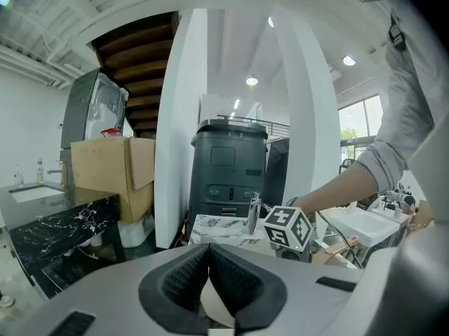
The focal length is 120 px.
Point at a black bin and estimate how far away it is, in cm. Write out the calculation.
Location: (227, 175)
Opposite edges: (191, 175), (264, 184)
Size in the image = sqrt((264 - 191)**2 + (184 - 175)**2) = 74 px
Physical size ~ 54.8 cm
Depth = focal length * physical size / size in the image = 120 * 54.8 / 74 = 88.9 cm
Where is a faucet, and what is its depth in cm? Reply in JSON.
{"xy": [254, 214], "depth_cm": 44.7}
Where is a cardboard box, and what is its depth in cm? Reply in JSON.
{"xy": [109, 175], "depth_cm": 52.9}
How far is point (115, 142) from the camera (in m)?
0.481
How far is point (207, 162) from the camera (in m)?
0.822
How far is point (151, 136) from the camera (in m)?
2.526
